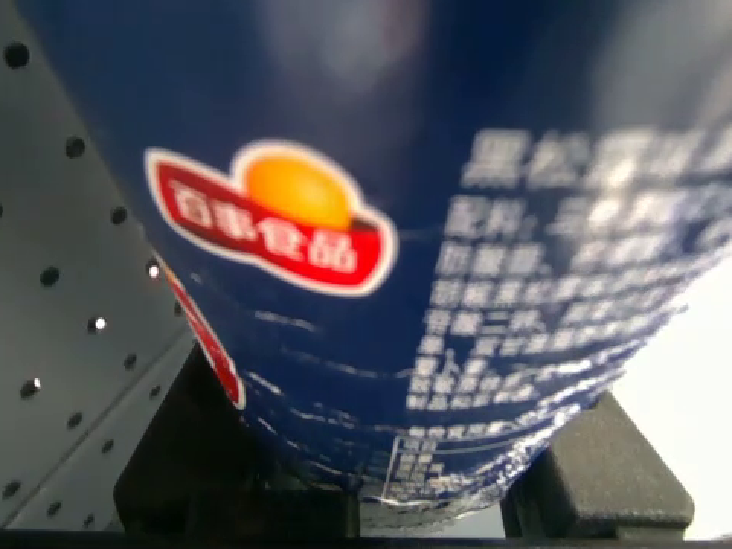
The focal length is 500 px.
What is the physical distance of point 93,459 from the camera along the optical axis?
0.540ft

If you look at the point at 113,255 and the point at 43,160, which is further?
the point at 113,255

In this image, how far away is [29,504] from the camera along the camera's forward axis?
14.6cm

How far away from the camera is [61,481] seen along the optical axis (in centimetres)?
15.5

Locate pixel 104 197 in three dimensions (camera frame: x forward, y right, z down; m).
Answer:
(0.127, -0.069, -0.020)

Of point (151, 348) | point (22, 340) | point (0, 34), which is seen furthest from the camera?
point (151, 348)

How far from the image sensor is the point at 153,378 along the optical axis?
178mm

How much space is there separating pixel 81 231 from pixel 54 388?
49mm

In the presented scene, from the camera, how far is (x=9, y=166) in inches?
4.01

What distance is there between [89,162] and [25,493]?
104 mm

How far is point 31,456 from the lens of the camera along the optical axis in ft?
0.457

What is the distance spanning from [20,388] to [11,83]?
7.8cm

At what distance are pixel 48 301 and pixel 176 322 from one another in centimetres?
5.6

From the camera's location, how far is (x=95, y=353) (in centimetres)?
14.6

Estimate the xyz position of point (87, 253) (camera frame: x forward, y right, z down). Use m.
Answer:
(0.129, -0.075, -0.006)

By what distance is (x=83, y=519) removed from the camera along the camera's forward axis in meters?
0.172

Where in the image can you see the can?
(455,227)

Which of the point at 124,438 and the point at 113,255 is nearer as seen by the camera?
the point at 113,255
